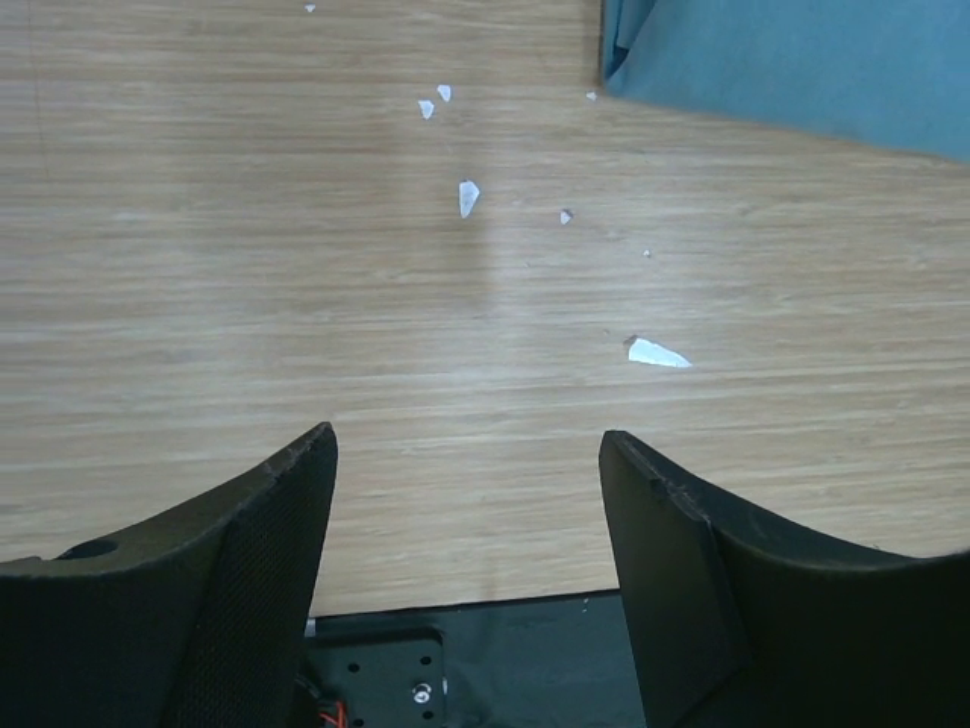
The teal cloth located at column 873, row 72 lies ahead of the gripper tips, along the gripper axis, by 201 mm.
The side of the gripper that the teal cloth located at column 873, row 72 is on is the right.
